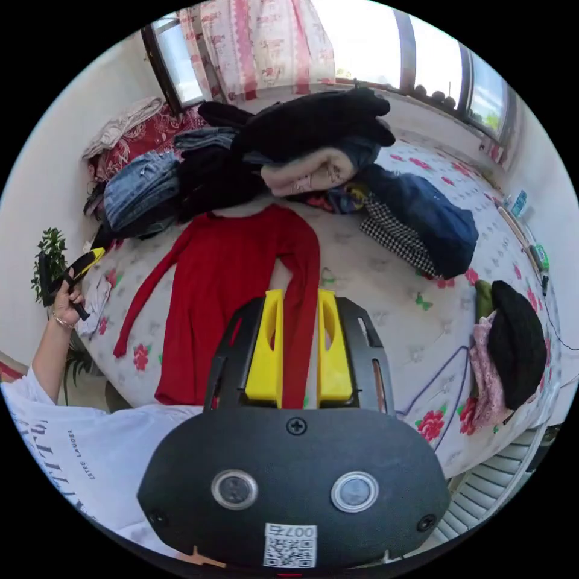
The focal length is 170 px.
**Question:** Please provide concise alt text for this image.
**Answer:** A fisheye view from a black and yellow gripper shows a red long-sleeved garment spread on a floral bed among piles of folded clothes.

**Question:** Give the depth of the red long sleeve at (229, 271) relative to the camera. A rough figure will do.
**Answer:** 45 cm

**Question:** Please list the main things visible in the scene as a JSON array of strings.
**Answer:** ["red long-sleeved garment", "piles of folded clothes", "bed with floral sheet", "windows", "curtain", "green plant", "person's arm", "black and yellow grippers", "clothes hanger"]

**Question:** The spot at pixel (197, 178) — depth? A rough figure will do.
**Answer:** 46 cm

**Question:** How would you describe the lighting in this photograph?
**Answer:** The scene is lit by bright daylight entering through the windows, which appear overexposed in places.

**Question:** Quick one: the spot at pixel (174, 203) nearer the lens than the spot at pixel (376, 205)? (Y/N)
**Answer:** N

